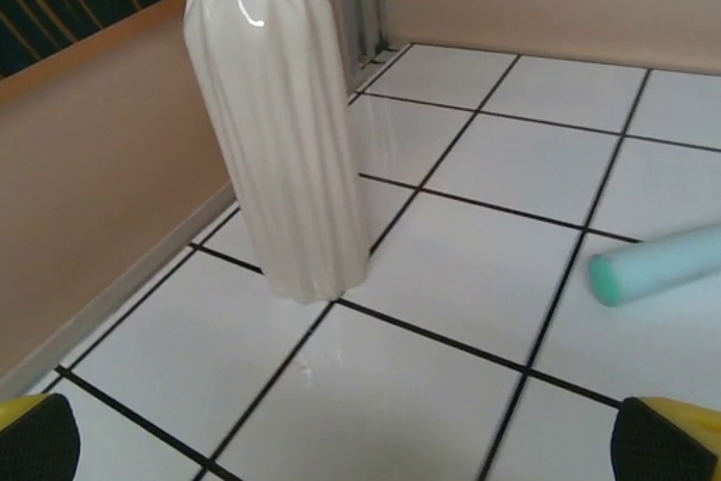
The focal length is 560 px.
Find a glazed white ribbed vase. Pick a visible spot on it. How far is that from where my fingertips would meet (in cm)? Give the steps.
Where the fingertips would meet: at (344, 422), depth ~ 9.4 cm
Glazed white ribbed vase: at (269, 90), depth ~ 21.0 cm
Ahead = object depth - fingertip depth = 21.0 - 9.4 = 11.6 cm
Right of the fingertips ~ -2.7 cm
Down from the fingertips ~ -8.3 cm
Total distance = sqrt(ahead**2 + right**2 + down**2) = sqrt(11.6**2 + (-2.7)**2 + (-8.3)**2) = 14.5 cm
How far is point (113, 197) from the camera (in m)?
0.361
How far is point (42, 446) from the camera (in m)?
0.085
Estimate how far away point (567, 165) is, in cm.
34.8
